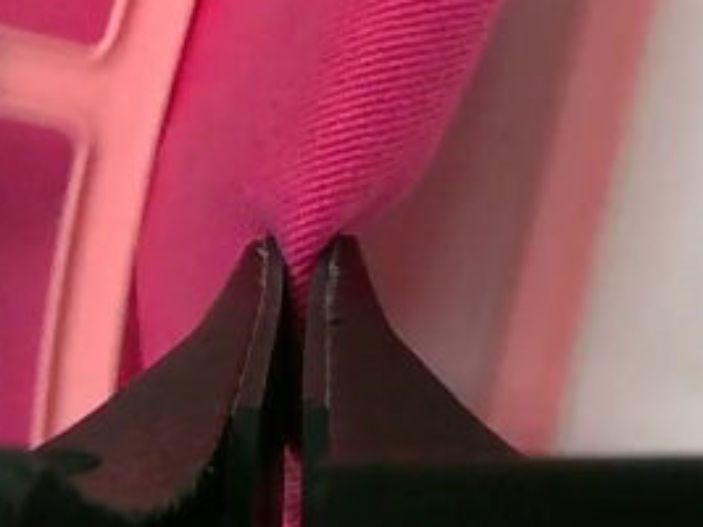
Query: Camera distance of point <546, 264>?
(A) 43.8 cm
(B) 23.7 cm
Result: B
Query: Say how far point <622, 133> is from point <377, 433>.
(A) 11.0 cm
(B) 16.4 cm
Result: B
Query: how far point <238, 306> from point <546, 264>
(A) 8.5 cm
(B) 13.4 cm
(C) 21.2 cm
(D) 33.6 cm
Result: B
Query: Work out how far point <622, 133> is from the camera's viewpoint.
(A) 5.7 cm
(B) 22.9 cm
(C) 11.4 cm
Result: B
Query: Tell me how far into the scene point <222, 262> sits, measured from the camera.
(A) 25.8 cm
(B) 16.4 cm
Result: B
